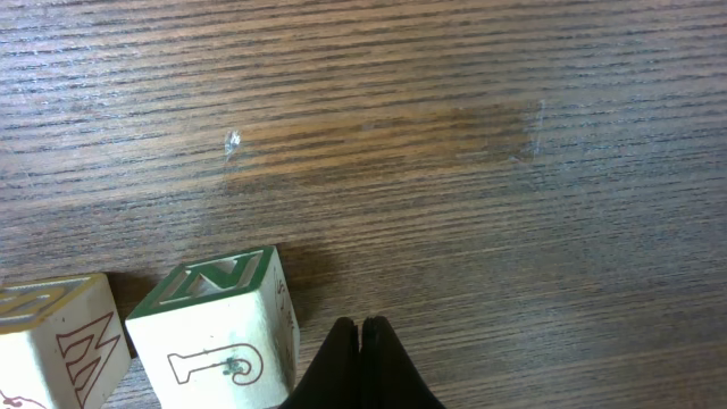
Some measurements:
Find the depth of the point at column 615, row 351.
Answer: 13.1 cm or so.
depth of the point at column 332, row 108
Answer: Looks like 10.0 cm.
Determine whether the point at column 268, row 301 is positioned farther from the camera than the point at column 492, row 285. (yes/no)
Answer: No.
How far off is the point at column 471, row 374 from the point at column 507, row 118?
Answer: Roughly 8.6 cm.
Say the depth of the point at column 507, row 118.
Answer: Roughly 10.6 cm from the viewpoint.
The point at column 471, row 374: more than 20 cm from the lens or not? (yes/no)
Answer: No.
